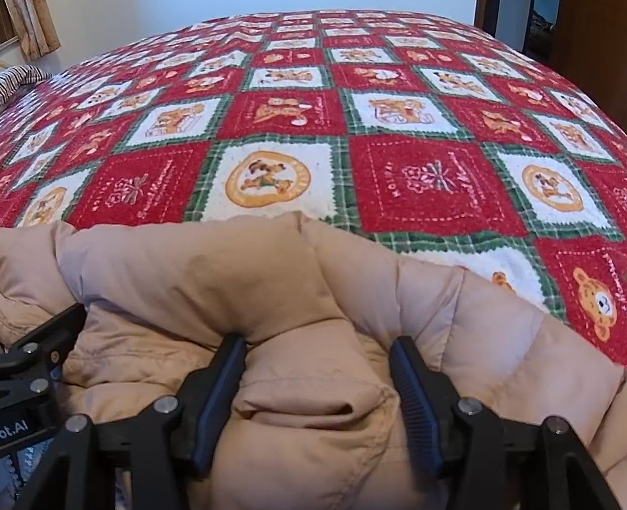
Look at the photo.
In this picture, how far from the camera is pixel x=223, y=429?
77 millimetres
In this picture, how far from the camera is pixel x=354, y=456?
71 millimetres
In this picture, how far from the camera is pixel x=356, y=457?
71 millimetres
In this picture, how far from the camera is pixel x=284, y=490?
63 millimetres
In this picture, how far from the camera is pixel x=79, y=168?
213 millimetres
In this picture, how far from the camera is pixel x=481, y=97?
264 millimetres
